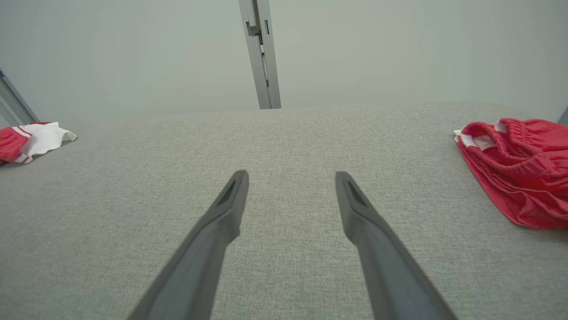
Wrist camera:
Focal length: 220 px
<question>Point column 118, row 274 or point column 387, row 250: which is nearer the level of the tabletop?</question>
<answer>Of point column 118, row 274 and point column 387, row 250, point column 118, row 274 is lower.</answer>
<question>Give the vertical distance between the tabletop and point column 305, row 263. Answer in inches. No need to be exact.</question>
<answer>Relative to the tabletop, the height of point column 305, row 263 is 0 inches.</answer>
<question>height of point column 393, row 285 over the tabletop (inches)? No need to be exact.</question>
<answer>Point column 393, row 285 is 4 inches above the tabletop.</answer>
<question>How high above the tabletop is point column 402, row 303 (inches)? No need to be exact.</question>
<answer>Measured up from the tabletop, point column 402, row 303 is at 4 inches.</answer>
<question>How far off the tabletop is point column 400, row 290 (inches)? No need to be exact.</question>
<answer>Relative to the tabletop, the height of point column 400, row 290 is 4 inches.</answer>
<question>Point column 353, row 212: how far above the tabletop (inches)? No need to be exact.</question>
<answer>Relative to the tabletop, the height of point column 353, row 212 is 4 inches.</answer>
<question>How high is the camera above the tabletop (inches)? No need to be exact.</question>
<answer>The lens's height over the tabletop is 7 inches.</answer>
